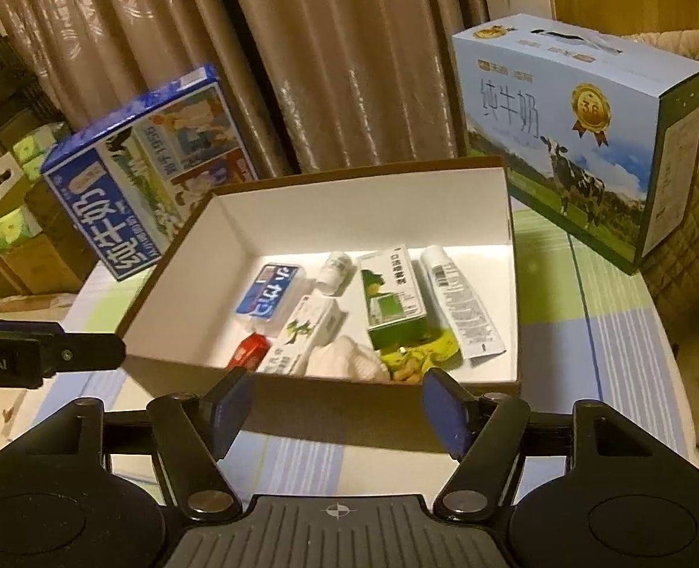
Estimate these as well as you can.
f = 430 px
- the camera and the spot at pixel (448, 249) less than 930 mm apart?
- yes
- What's the depth to the blue-labelled case at (268, 297)? Answer in millimeters.
- 468 mm
- What's the straight distance from the white tube at (460, 303) over to the blue-labelled case at (268, 297)? Answer in millimeters.
- 204 mm
- what depth is the dark blue milk carton case at (152, 172) at
Answer in millimeters.
- 540 mm
- Work out how far the spot at pixel (384, 90) is from the camera's viewpoint. Answer in millimeters.
- 1419 mm
- Quick check: how far is the spot at pixel (444, 560) from the light blue milk case at (576, 131)? Answer in millimeters.
- 420 mm
- Between the dark blue milk carton case at (152, 172) and the green carton at (391, 297), what's the distance? Answer in millimeters.
- 373 mm
- Could you estimate how far the spot at pixel (246, 190) is from the camera? Answer in millimeters.
- 494 mm
